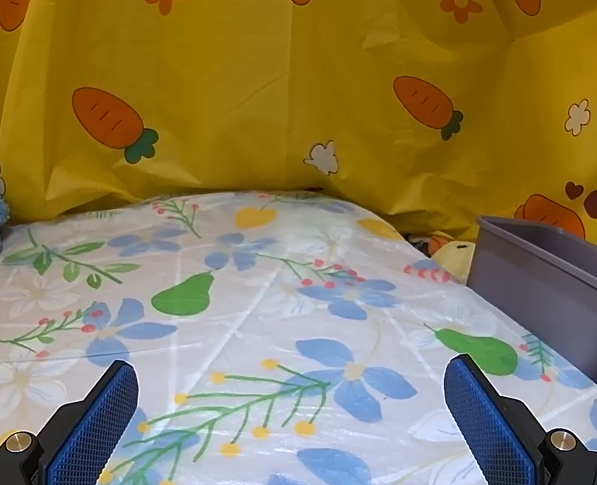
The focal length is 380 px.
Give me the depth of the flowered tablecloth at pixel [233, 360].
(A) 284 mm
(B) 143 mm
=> A
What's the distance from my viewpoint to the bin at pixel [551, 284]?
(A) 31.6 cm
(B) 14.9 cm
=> A
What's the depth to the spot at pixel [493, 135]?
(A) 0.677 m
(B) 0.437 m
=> A
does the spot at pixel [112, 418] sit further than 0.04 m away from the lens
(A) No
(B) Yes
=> B
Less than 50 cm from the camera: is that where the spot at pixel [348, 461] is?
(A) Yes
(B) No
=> A
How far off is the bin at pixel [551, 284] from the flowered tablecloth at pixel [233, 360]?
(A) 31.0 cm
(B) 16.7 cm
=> A
